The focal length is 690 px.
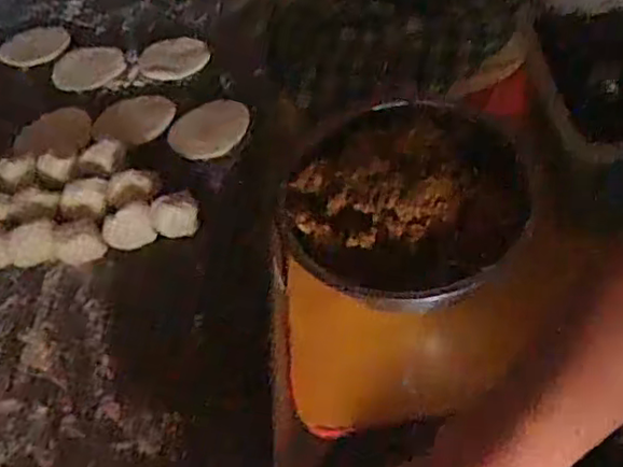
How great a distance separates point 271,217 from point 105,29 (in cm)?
43.6

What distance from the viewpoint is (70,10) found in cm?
94.3

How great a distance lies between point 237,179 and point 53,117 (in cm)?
23.4

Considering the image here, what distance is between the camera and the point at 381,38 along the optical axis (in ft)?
3.282

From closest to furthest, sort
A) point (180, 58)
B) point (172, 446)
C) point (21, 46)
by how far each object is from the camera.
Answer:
point (172, 446), point (180, 58), point (21, 46)

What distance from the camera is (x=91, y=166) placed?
0.694 metres

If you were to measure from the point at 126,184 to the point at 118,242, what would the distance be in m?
0.057

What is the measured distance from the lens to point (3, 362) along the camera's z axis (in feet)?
1.939

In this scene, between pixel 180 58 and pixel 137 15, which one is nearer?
pixel 180 58

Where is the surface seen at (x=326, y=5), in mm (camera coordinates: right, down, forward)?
(21, -324, 943)

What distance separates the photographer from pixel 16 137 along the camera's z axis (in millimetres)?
796

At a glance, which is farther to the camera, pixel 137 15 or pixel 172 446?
pixel 137 15

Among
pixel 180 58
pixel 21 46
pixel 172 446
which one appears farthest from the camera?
pixel 21 46

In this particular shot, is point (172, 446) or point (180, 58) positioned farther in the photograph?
point (180, 58)

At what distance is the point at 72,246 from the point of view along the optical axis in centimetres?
64.5

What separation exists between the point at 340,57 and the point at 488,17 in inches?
9.28

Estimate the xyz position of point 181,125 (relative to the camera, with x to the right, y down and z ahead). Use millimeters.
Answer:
(-129, -114, 719)

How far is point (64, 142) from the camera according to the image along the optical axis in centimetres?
77.6

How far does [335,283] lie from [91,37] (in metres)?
0.512

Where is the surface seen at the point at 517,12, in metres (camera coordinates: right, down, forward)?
(0.305, -0.327, 0.951)

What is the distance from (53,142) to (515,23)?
643mm

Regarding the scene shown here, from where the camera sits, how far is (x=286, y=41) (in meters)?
1.008

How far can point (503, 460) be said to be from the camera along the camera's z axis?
0.367 metres
